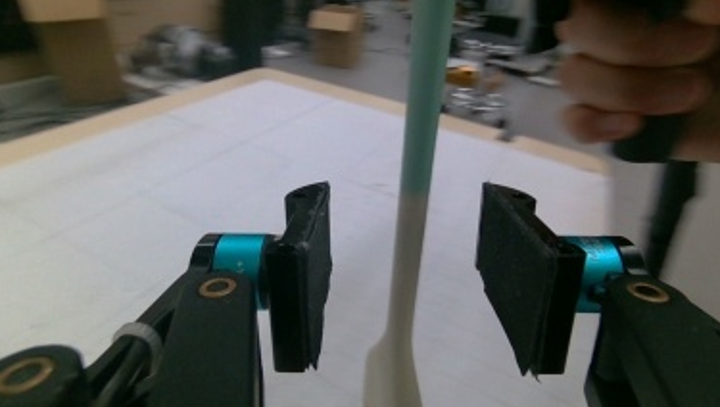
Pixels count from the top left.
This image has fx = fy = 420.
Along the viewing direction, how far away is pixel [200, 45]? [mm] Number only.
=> 2370
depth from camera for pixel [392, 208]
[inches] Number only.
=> 14.9
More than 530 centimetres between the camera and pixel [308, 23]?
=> No
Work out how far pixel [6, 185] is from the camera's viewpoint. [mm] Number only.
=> 356
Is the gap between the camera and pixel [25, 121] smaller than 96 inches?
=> Yes
